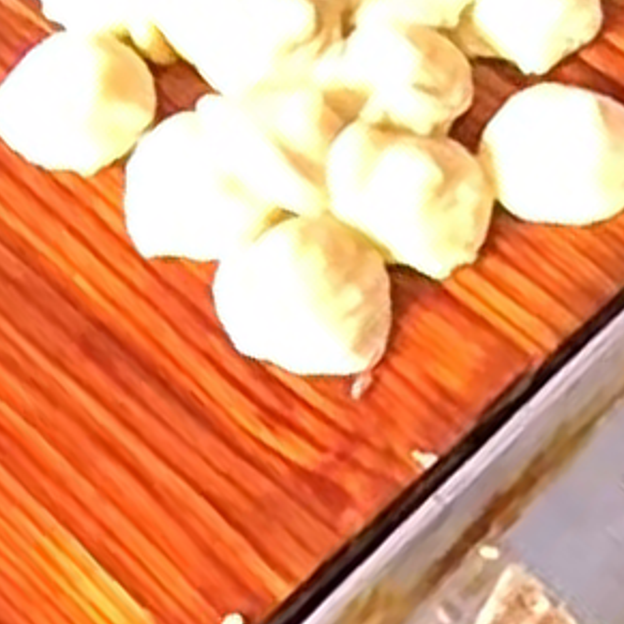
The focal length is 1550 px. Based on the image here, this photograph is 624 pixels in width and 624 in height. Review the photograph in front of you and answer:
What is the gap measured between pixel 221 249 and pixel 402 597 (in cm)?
18.1

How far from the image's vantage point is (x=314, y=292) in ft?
2.35

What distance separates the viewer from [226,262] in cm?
73.1

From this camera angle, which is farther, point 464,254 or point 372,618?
point 464,254

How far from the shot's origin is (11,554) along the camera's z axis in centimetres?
65.1

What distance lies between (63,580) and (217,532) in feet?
0.23

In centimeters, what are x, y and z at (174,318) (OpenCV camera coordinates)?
(-6.4, 0.3, 72.1)

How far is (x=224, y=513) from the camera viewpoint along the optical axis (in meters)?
0.67

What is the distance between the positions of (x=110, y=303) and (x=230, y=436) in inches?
3.49

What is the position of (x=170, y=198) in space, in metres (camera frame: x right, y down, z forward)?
(-0.069, -0.055, 0.750)

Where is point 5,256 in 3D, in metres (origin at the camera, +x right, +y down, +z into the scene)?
(-0.147, -0.027, 0.733)

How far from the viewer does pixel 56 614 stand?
25.17 inches

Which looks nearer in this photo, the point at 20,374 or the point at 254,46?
the point at 20,374

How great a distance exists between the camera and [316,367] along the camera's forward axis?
0.71m

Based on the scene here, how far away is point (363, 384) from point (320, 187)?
99 mm

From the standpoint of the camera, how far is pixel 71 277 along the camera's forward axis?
2.389ft

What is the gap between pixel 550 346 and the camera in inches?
29.29

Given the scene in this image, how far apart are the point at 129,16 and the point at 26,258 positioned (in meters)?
0.15

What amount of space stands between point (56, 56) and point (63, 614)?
0.960ft

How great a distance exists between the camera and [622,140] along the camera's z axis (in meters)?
0.78
